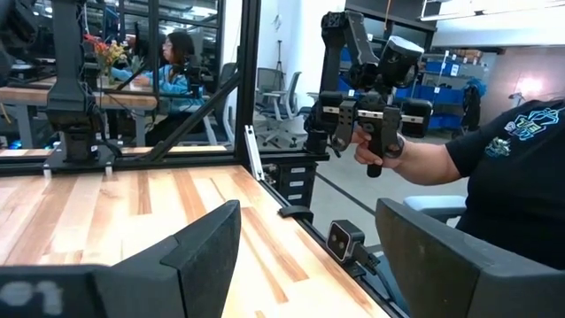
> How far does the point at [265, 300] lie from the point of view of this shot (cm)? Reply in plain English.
The distance from the camera to the point at [265, 300] is 32.8 cm.
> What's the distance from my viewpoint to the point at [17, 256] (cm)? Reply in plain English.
Measured from the camera, the point at [17, 256] is 35.3 cm away.
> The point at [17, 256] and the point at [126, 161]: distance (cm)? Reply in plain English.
A string stretched from the point at [17, 256] to the point at [126, 161] would measure 31.7 cm.
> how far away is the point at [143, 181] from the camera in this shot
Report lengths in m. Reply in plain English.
The camera is separated from the point at [143, 181] by 0.605 m.
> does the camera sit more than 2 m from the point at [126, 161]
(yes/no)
No
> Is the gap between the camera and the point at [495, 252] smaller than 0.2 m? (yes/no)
Yes
